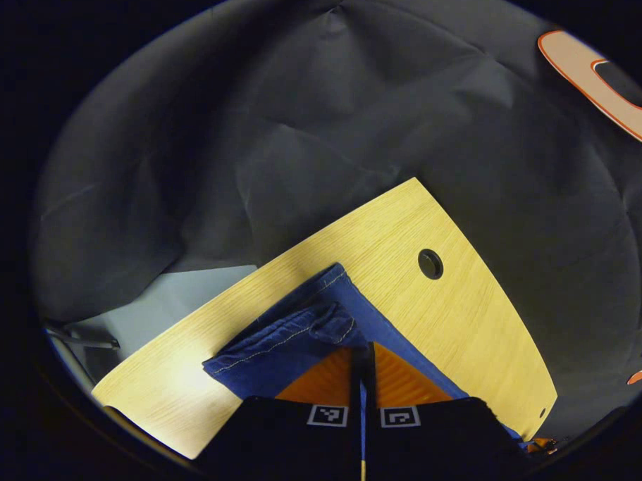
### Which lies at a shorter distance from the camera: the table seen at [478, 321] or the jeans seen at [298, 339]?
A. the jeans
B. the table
A. the jeans

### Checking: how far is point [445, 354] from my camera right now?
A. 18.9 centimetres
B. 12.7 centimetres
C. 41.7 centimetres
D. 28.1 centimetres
D. 28.1 centimetres

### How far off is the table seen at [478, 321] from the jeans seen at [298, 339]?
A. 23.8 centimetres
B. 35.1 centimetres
B. 35.1 centimetres

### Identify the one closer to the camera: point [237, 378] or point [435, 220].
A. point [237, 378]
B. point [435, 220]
A. point [237, 378]

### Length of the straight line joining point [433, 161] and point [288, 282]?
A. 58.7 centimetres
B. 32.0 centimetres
B. 32.0 centimetres

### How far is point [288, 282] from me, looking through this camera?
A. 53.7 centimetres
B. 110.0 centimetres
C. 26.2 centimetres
C. 26.2 centimetres

